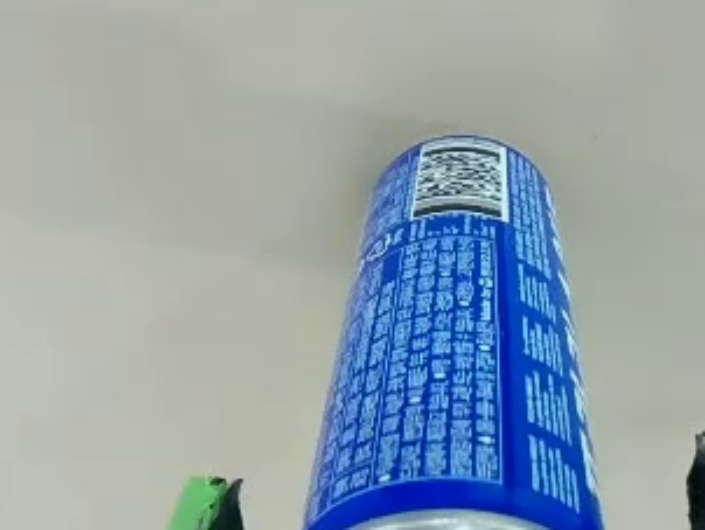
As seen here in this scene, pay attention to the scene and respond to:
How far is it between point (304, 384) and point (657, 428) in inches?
4.74

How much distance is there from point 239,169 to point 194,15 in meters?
0.046

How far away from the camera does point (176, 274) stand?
0.259 metres

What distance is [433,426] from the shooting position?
0.419 feet

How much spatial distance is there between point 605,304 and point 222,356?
124 millimetres

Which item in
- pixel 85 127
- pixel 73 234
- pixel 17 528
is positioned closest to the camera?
pixel 85 127

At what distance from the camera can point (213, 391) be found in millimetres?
283

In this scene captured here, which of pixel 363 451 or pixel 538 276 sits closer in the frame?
pixel 363 451

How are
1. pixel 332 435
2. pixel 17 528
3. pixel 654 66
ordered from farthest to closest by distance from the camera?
pixel 17 528 > pixel 654 66 > pixel 332 435

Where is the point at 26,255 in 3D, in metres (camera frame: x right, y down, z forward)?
(-0.107, -0.003, 0.262)

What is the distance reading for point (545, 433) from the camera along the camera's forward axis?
13.0 cm

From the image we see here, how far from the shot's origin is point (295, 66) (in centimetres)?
21.8

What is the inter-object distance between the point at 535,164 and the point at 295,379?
108 millimetres

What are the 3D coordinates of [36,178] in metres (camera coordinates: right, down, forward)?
(-0.098, -0.026, 0.247)

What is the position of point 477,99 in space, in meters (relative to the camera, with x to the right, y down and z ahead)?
(0.032, -0.044, 0.216)

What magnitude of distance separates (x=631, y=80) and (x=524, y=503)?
133 mm

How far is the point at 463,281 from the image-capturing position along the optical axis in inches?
6.41

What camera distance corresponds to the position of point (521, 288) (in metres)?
0.165

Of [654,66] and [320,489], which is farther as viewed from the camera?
[654,66]

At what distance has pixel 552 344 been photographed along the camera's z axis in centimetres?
15.4

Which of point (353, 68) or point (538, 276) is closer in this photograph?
point (538, 276)

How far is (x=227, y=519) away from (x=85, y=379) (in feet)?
0.531

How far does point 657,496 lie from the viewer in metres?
0.287
